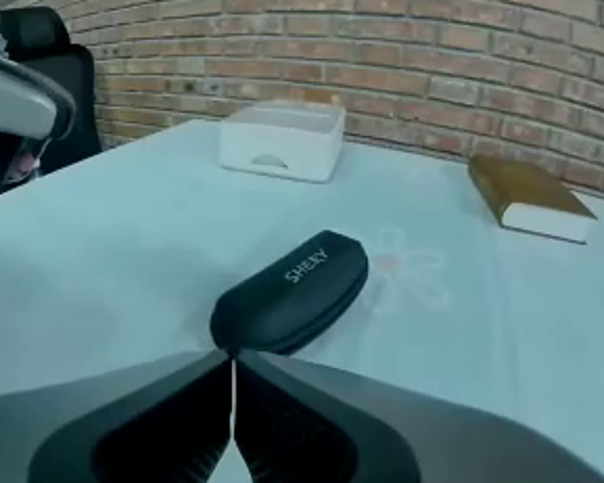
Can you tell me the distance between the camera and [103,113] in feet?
3.30

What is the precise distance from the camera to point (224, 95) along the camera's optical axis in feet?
2.70

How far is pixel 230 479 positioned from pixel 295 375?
5.05 inches

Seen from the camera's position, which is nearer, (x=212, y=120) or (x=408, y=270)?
(x=408, y=270)

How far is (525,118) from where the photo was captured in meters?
0.62

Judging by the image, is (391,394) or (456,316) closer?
(391,394)

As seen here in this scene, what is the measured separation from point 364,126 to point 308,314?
2.089 feet

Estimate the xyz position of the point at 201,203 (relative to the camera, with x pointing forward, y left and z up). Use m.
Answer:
(0.435, 0.143, 0.053)

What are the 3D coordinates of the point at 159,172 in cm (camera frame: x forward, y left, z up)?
(51.2, 25.0, 12.0)

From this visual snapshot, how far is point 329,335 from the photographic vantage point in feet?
0.90

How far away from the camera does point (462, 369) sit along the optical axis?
0.26m

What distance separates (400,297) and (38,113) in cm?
33.2

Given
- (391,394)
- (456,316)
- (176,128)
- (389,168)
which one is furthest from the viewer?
(176,128)

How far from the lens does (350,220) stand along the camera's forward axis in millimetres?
436

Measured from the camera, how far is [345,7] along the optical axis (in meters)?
0.62

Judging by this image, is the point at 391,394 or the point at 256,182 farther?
the point at 256,182

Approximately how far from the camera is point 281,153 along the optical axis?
0.51 meters

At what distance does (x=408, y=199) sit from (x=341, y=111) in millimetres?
254

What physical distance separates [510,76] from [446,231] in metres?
0.45

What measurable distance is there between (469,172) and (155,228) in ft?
1.95

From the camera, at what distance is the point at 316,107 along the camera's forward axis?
64.6cm

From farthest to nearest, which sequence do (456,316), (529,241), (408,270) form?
(529,241) > (408,270) > (456,316)

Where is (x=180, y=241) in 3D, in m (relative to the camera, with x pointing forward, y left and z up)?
(0.356, 0.143, -0.002)
